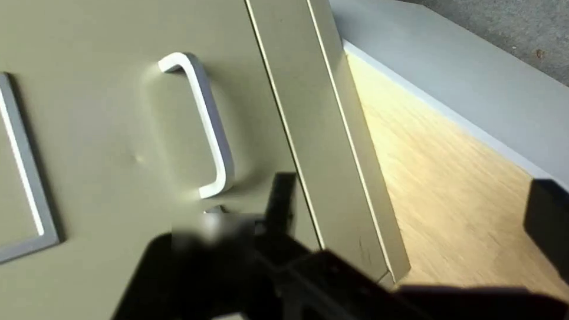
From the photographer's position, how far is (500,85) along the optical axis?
0.662 meters

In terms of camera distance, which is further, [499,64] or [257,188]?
[499,64]

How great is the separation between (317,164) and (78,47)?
0.677 feet

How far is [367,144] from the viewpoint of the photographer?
0.450 metres

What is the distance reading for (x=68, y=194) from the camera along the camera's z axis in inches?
9.17

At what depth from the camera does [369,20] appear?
677 mm

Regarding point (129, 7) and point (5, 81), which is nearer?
point (5, 81)

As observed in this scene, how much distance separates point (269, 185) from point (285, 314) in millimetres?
237

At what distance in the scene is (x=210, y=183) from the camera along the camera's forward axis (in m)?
0.298

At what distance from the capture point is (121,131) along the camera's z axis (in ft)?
0.859

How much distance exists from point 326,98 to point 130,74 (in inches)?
7.65

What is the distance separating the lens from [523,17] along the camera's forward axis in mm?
1110

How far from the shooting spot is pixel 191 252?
0.108m

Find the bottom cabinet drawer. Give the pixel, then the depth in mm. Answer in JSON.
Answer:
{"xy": [112, 116], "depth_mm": 260}

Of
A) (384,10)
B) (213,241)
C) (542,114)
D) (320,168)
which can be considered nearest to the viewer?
(213,241)

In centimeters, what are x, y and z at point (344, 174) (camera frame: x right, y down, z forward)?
(5.7, 1.3, 40.8)

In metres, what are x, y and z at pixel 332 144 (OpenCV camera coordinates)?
(0.045, -0.015, 0.405)
